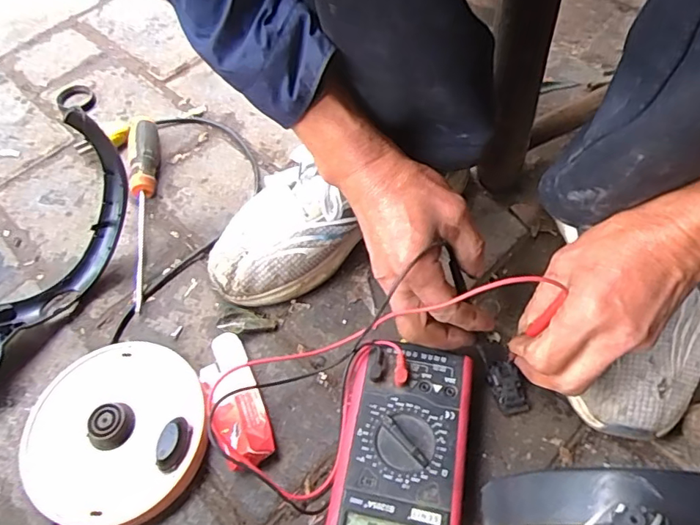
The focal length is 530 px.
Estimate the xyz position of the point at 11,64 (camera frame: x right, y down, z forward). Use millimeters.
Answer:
(-491, -287, 740)

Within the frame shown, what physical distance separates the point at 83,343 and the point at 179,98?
13.53 inches

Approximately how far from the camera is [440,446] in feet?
1.245

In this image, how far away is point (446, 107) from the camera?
0.349m

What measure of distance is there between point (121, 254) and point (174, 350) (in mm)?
129

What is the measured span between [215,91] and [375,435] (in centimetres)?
48.3

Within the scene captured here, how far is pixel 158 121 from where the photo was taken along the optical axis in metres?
0.625

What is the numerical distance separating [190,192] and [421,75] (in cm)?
33.5

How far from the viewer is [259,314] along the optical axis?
1.578 ft

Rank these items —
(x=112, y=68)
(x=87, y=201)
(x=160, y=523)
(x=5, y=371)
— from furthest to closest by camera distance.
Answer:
(x=112, y=68)
(x=87, y=201)
(x=5, y=371)
(x=160, y=523)

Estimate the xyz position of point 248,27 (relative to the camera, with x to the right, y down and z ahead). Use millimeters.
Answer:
(-63, -145, 323)

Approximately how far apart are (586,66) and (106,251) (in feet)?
1.985

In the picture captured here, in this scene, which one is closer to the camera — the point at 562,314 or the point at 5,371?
the point at 562,314

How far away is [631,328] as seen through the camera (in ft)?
1.094

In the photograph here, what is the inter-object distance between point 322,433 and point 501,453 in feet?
0.452

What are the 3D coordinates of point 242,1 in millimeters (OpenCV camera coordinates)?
(-66, -158, 317)

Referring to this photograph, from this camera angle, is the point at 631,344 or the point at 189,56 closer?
the point at 631,344

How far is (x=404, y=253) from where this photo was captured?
1.177 feet

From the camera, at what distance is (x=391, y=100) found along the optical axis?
357mm

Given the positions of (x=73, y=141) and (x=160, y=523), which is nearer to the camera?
(x=160, y=523)

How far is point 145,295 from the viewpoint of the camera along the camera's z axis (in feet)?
1.632

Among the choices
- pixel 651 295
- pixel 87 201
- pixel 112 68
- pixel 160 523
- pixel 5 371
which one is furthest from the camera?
pixel 112 68

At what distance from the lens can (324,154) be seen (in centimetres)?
37.8
